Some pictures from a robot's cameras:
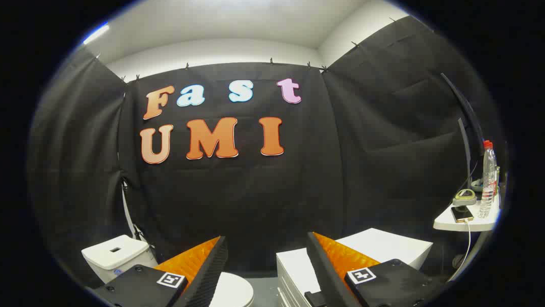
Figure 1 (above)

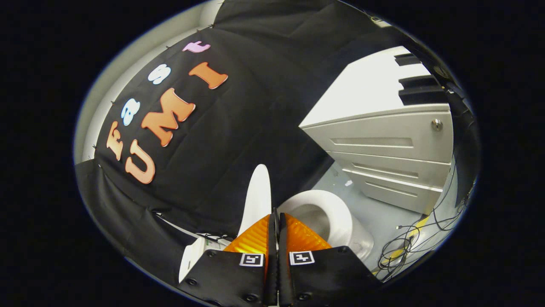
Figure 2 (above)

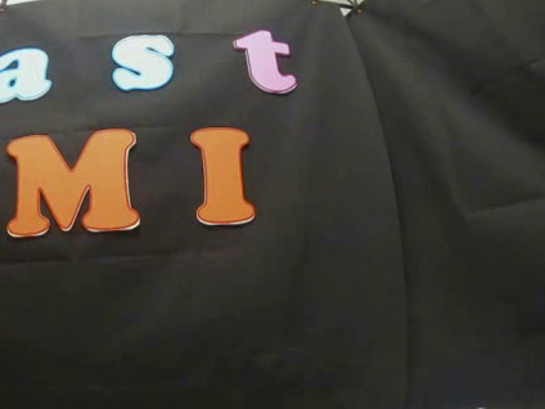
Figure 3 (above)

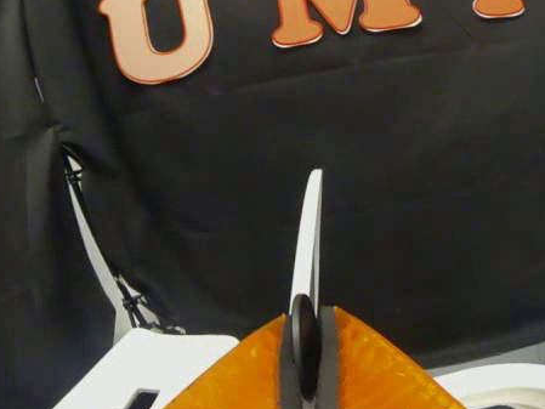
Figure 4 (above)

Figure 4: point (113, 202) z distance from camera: 46.4 inches
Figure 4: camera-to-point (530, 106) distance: 33.7 inches
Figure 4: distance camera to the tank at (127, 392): 15.9 inches
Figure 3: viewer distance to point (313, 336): 45.9 inches
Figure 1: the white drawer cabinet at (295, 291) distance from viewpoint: 12.3 inches
